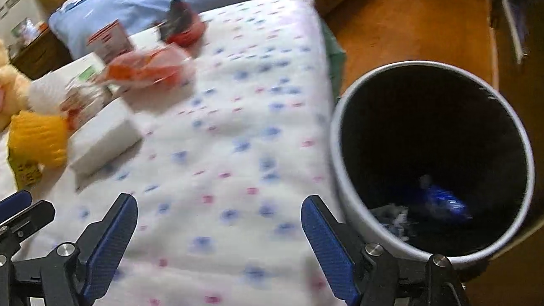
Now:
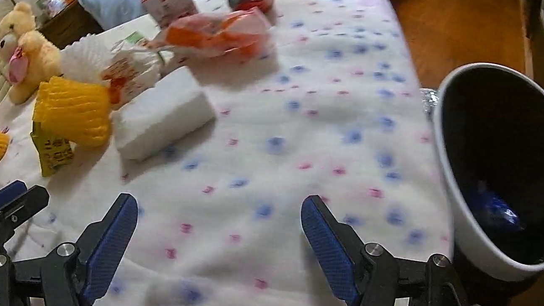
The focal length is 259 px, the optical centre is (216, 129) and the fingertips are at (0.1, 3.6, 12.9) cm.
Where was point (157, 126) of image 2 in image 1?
[95, 148]
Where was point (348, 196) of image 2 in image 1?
[229, 194]
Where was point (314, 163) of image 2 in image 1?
[207, 170]
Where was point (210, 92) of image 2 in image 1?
[139, 117]
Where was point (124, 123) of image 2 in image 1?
[74, 146]
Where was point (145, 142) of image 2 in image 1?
[88, 161]
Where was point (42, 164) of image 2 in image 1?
[18, 183]
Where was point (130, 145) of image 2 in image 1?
[77, 164]
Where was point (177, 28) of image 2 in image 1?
[115, 65]
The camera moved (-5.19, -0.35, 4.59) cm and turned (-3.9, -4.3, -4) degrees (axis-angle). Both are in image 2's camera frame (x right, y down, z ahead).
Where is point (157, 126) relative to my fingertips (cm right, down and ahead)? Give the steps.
Match in image 1: (95, 148)
Lens distortion: too large to triangulate
Depth ≈ 18.7 cm
Right of the camera = (x - centre x) × depth / focal length = (157 - 216) × 18.7 / 259 = -4.3 cm
Down from the camera = (y - centre y) × depth / focal length = (126 - 129) × 18.7 / 259 = -0.2 cm
From the fingertips = (right, down, depth) - fingertips = (-4.3, -0.2, 18.7) - (0.1, 3.6, 12.9) = (-4.4, -3.8, 5.8) cm
Between the fingers? no
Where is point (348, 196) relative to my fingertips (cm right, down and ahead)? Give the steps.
Match in image 1: (229, 194)
Lens distortion: too large to triangulate
Depth ≈ 12.2 cm
Right of the camera ≈ 7.0 cm
Down from the camera ≈ 3.6 cm
From the fingertips = (right, down, depth) - fingertips = (7.0, 3.6, 12.2) - (0.1, 3.6, 12.9) = (6.9, 0.0, -0.7) cm
Between the fingers? no
